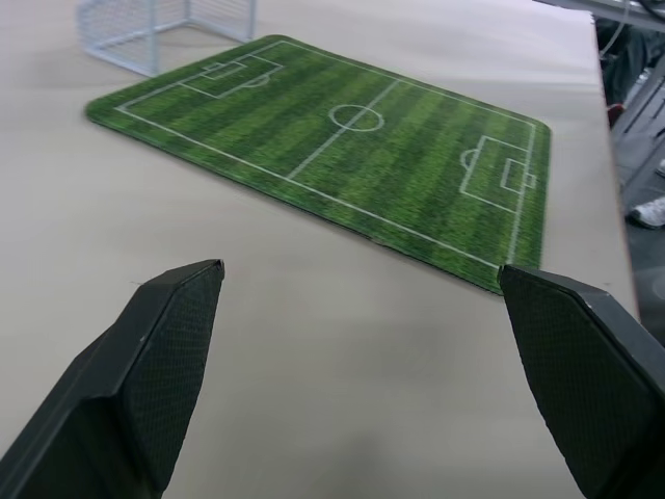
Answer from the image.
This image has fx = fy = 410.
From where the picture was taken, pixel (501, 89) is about 0.337 m away.
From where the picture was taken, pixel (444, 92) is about 0.313 m away.
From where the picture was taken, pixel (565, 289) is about 0.077 m away.
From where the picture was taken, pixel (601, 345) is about 0.065 m away.
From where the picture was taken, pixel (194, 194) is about 0.180 m away.
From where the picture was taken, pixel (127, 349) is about 0.061 m away.
